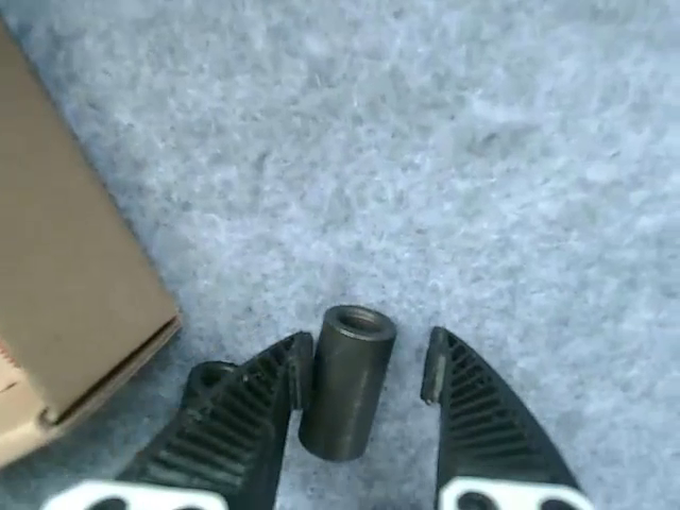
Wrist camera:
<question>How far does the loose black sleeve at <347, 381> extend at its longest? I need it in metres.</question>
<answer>0.037m</answer>
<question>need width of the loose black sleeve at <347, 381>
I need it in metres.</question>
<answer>0.016m</answer>
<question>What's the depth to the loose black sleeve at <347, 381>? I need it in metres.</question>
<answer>0.108m</answer>
